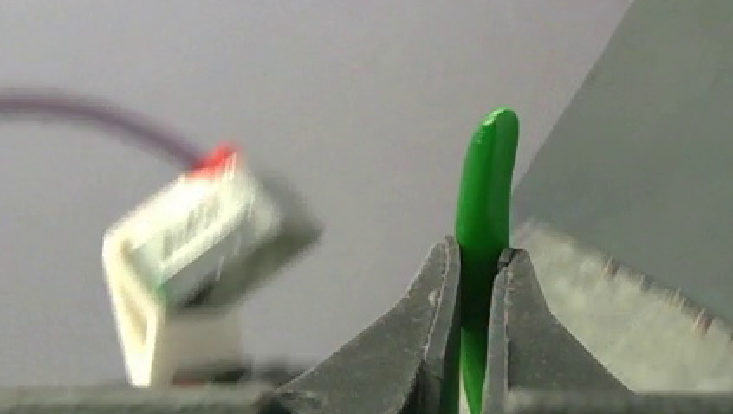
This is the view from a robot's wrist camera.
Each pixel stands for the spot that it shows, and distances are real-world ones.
The segment joining the point at (538,376) and the point at (470,122) has a length of 74.4 centimeters.
The point at (470,122) is at a depth of 81.2 centimeters.
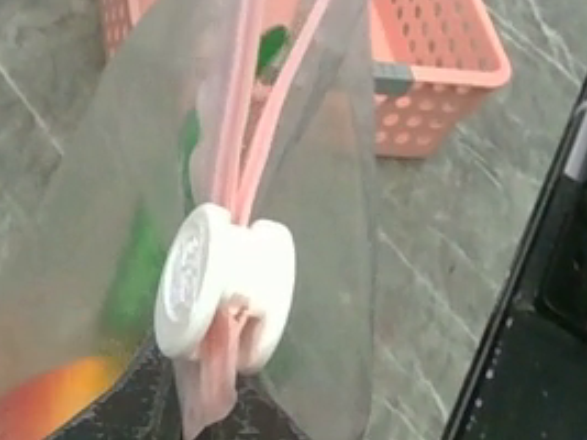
The segment joining the point at (25,80) and the point at (526,364) has a length of 30.8 centimeters.
The point at (25,80) is at a depth of 50.6 centimeters.
